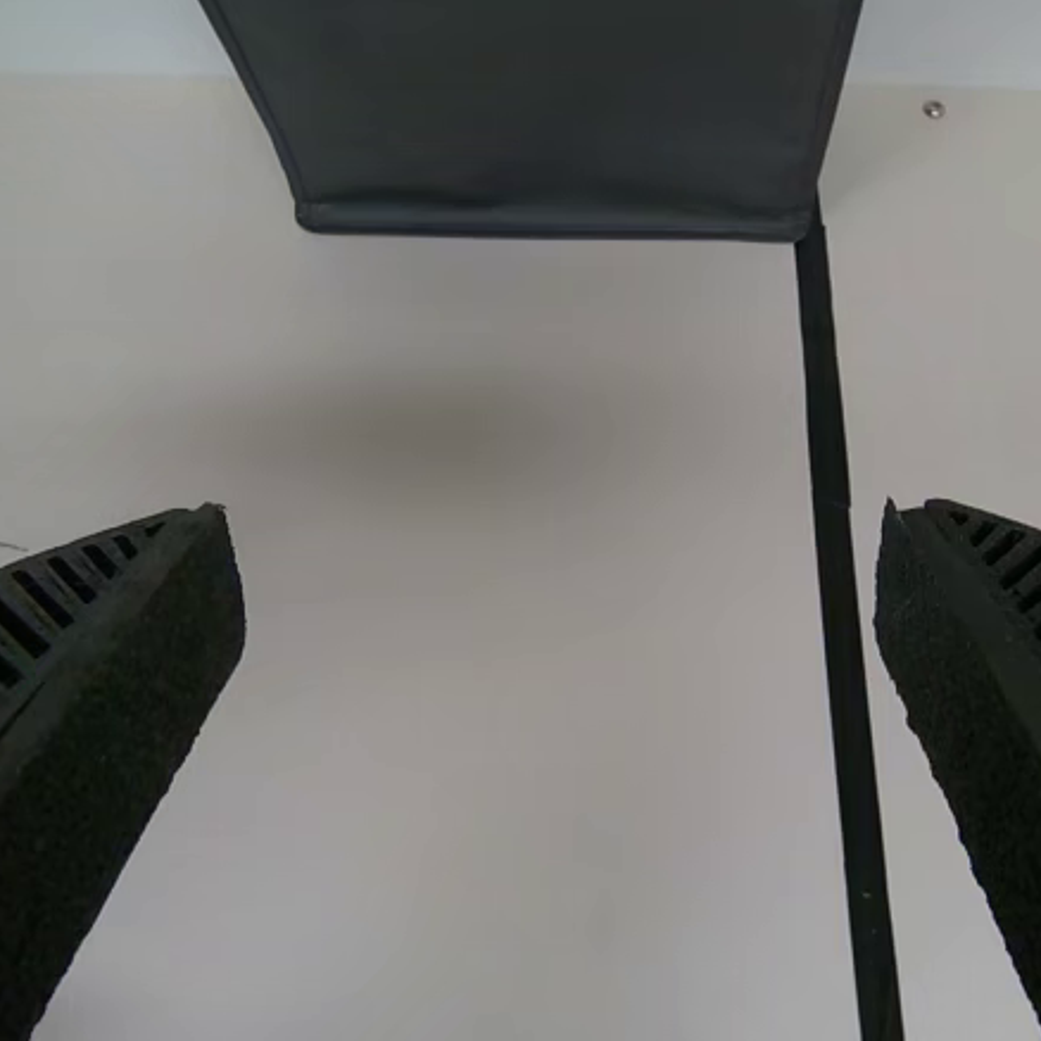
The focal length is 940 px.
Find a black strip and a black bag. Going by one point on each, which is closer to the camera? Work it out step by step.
Black strip: at (823, 405), depth ~ 49.4 cm
Black bag: at (486, 67), depth ~ 43.3 cm
Depths: 43.3 < 49.4
Closer to the camera: black bag
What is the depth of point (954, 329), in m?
0.515
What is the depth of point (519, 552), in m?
0.456
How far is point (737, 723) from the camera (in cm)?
42.3
